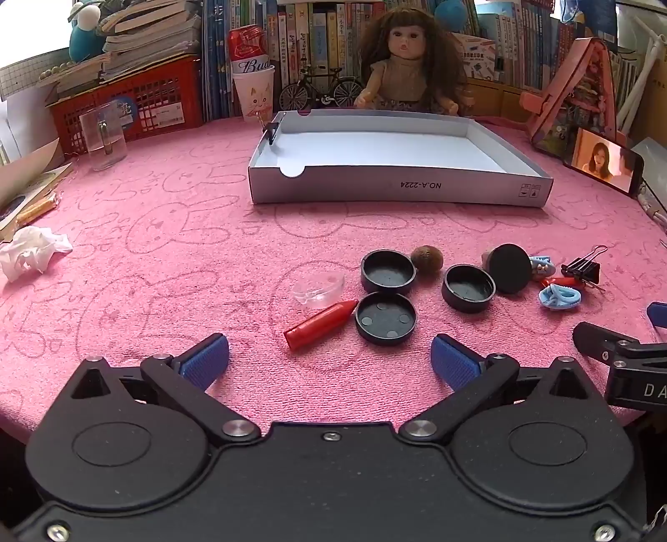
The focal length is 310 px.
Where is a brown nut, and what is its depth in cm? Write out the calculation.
Pixel: (426, 259)
Edges: (427, 245), (427, 273)
Apparent span = 273 - 245 = 28 px
Physical span: about 1.7 cm
Depth = focal length * physical span / apparent span = 310 * 1.7 / 28 = 18.8 cm
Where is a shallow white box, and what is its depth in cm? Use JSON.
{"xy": [396, 190], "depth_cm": 26.1}
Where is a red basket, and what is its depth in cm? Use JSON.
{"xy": [129, 106], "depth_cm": 47.6}
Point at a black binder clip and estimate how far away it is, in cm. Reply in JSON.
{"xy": [582, 267], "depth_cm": 17.7}
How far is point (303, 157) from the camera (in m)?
0.342
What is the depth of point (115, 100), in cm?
45.9
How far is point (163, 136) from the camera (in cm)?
49.9
